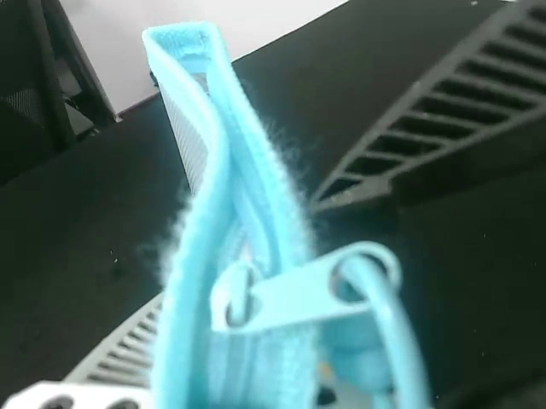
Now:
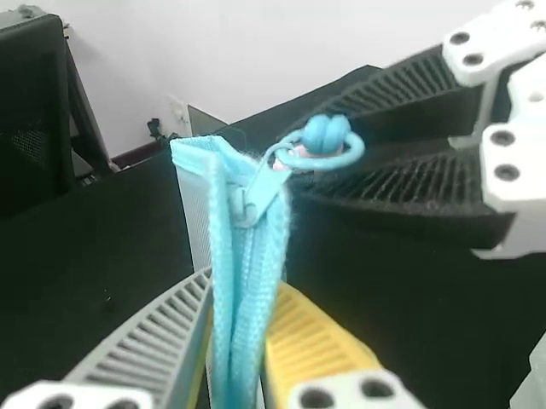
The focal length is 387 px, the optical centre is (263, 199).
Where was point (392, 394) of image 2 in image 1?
on the gripper
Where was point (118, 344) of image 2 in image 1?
on the gripper
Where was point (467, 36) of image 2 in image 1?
out of view
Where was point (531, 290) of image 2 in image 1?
out of view
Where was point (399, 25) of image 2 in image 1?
out of view
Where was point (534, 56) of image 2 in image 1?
out of view
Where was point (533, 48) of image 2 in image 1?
out of view
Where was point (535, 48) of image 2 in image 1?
out of view
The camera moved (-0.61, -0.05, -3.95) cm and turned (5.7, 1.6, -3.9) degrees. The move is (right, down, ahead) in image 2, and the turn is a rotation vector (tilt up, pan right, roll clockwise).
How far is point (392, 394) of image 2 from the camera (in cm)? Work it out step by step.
Same point in image 1: it moves with the camera, so can't triangulate
Estimated depth ≈ 7.3 cm
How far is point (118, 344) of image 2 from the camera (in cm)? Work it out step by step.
Same point in image 1: it moves with the camera, so can't triangulate
Estimated depth ≈ 8.9 cm
